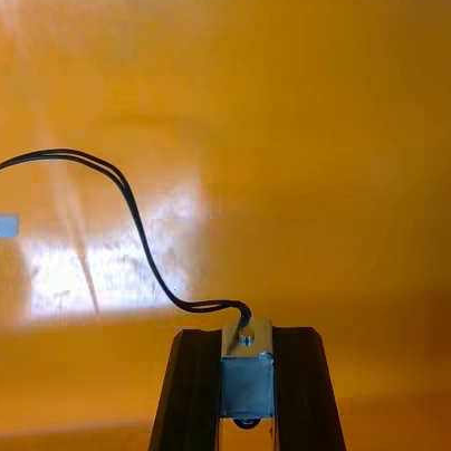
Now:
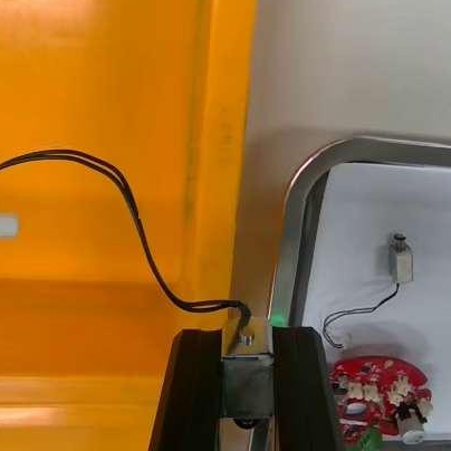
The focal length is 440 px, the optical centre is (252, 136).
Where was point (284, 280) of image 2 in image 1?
out of view
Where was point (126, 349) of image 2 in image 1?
out of view
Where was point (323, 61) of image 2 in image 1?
out of view
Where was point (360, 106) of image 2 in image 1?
out of view
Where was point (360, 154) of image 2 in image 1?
out of view
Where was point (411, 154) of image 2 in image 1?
out of view
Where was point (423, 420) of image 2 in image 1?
out of view
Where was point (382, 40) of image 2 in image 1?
out of view
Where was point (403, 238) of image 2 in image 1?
out of view
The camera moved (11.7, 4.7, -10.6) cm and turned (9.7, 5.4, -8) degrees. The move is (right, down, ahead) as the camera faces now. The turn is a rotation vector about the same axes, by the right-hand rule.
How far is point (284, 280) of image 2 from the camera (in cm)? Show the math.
Match in image 1: out of view, so can't triangulate
Estimated depth ≈ 23.3 cm
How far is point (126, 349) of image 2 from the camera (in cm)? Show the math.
Match in image 1: out of view, so can't triangulate
Estimated depth ≈ 21.1 cm
